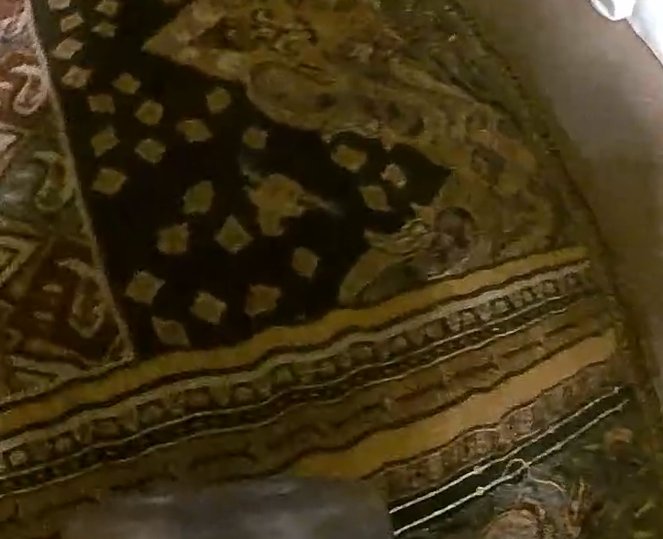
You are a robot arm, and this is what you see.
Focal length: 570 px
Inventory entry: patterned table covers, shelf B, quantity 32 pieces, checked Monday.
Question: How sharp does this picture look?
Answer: It looks rather soft and blurry, with fine details smeared.

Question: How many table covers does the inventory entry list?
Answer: The entry lists 32 pieces.

Question: At what distance from the camera does the brown paisley-patterned cloth at (77, 273) appear? A rough figure will do.
Answer: Approx. 147 mm

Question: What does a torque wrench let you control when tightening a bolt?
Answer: The amount of torque applied

Question: i need the depth for the surface at (262, 451)
A rough figure will do.
Answer: Approx. 145 mm

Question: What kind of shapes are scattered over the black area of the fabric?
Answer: Small yellowish diamonds

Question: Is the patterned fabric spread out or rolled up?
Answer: Spread out

